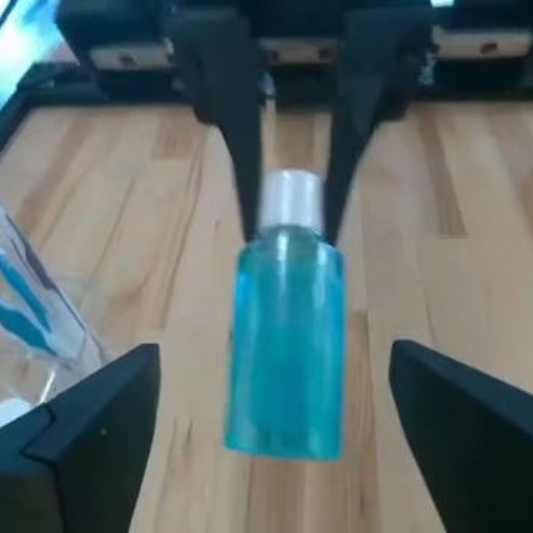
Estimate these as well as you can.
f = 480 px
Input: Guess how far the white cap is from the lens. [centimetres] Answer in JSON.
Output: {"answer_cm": 15.8}
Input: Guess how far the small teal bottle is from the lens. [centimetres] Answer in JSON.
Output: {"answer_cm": 14.5}
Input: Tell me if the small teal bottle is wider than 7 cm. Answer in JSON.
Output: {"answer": false}
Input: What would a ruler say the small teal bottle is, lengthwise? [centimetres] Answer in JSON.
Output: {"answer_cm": 9.1}
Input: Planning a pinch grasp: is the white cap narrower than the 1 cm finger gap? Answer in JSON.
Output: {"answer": false}
